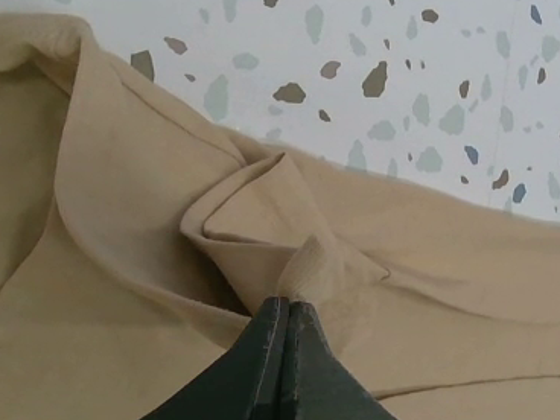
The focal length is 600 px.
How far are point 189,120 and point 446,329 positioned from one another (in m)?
0.214

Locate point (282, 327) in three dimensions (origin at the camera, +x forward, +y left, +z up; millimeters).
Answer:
(121, -1, -24)

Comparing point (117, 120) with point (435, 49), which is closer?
point (117, 120)

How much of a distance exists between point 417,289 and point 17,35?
24.3cm

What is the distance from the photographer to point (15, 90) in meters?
0.240

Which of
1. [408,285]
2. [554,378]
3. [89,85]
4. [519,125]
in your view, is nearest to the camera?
[89,85]

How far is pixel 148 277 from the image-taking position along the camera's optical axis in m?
0.261

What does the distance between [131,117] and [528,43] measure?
291mm

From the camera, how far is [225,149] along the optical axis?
0.279 metres

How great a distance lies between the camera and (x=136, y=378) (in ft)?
0.883

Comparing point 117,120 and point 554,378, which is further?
point 554,378

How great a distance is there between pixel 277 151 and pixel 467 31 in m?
0.168

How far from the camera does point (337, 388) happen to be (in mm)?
89

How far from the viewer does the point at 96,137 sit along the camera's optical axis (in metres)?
0.247

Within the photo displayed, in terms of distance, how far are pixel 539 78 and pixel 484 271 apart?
0.484 ft

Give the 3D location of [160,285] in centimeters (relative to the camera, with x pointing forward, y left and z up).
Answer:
(26.2, 5.1, -3.3)

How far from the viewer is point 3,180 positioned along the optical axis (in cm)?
24.0

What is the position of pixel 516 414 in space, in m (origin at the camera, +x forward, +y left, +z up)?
(0.413, -0.170, -0.147)

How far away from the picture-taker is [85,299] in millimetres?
256

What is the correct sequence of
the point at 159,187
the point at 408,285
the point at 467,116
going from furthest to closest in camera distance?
1. the point at 467,116
2. the point at 408,285
3. the point at 159,187

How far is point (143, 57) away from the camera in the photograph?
270 millimetres

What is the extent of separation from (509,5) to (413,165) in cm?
13.9

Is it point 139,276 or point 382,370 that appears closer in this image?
point 139,276
